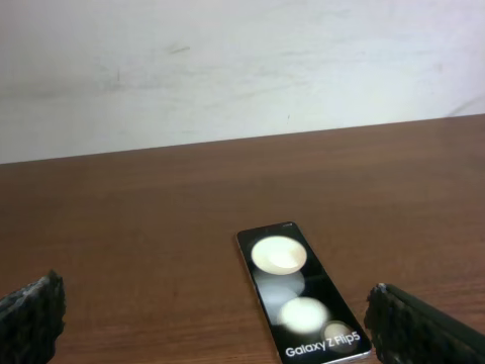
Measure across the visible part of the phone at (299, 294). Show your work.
Physical span ≈ 7.0 cm
Edges: (262, 308), (332, 283)
Span in pixels = √((332 − 262)² + (308 − 283)²) = 74 px
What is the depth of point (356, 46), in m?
0.55
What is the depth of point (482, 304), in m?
0.27
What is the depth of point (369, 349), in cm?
24.8
